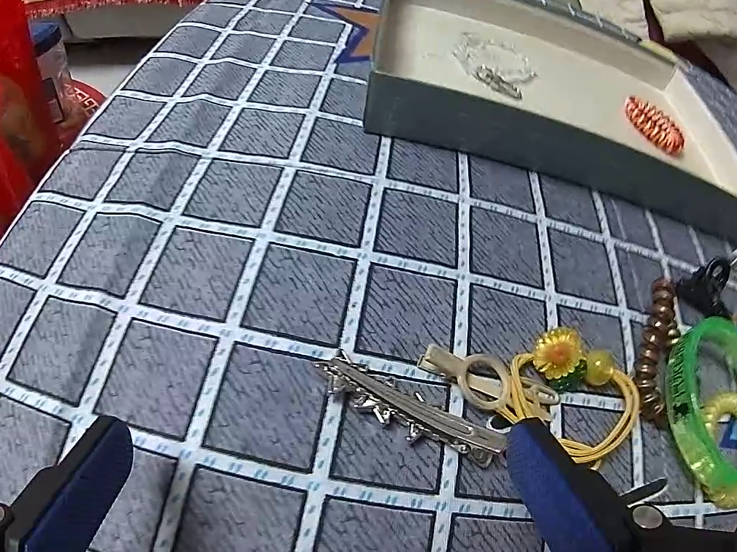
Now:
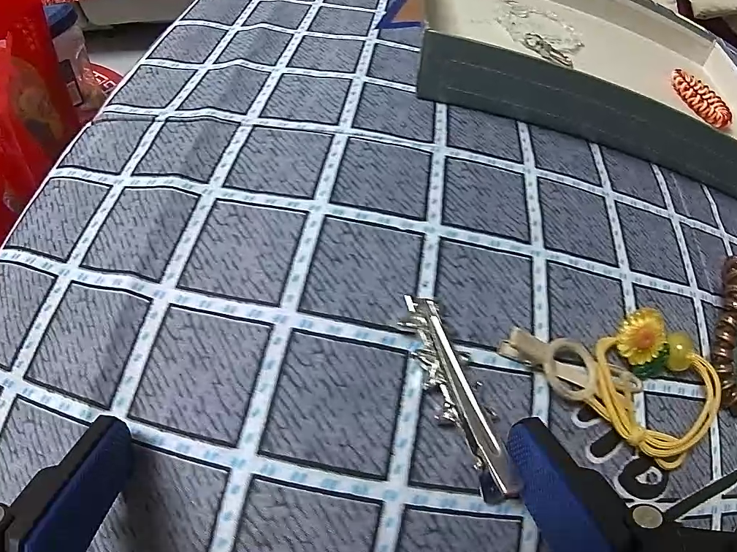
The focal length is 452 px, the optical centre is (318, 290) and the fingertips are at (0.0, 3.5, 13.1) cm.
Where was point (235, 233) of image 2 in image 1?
[190, 257]
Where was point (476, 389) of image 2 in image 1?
[398, 397]
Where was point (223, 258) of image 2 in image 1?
[179, 278]
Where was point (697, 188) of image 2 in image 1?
[638, 213]
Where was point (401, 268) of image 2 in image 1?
[333, 290]
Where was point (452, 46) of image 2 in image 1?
[396, 85]
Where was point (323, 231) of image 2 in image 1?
[267, 256]
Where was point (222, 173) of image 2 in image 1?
[182, 202]
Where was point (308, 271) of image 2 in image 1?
[251, 292]
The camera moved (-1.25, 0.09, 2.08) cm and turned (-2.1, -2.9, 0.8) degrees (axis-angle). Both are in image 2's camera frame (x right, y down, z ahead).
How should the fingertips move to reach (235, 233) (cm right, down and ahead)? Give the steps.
In image 1: (190, 257)
Lens distortion: too large to triangulate
Depth: about 14.8 cm
Right of the camera = (x - centre x) * depth / focal length = (235 - 318) * 14.8 / 452 = -2.7 cm
Down from the camera = (y - centre y) * depth / focal length = (233 - 290) * 14.8 / 452 = -1.9 cm
From the fingertips = (right, down, depth) - fingertips = (-2.7, -1.9, 14.8) - (0.0, 3.5, 13.1) = (-2.7, -5.4, 1.7) cm
Between the fingers? no
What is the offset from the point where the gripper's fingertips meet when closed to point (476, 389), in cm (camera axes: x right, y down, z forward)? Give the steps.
In image 1: (398, 397)
Lens distortion: too large to triangulate
Depth: about 12.1 cm
Right of the camera: about 4.5 cm
Down from the camera: about 2.8 cm
From the fingertips = (right, down, depth) - fingertips = (4.5, 2.8, 12.1) - (0.0, 3.5, 13.1) = (4.5, -0.7, -1.0) cm
Between the fingers? maybe
